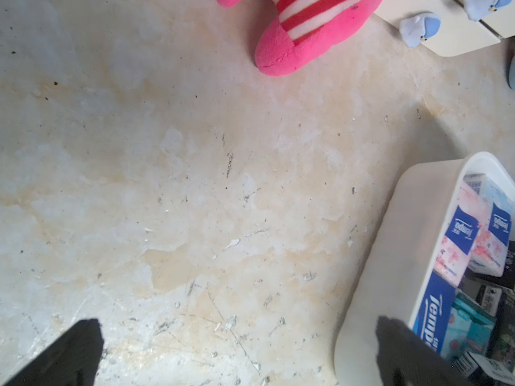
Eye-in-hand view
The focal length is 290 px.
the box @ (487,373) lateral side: Right
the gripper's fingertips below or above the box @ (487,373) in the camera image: Above
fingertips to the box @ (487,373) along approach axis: 7.0 cm
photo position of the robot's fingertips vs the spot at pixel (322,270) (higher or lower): Lower
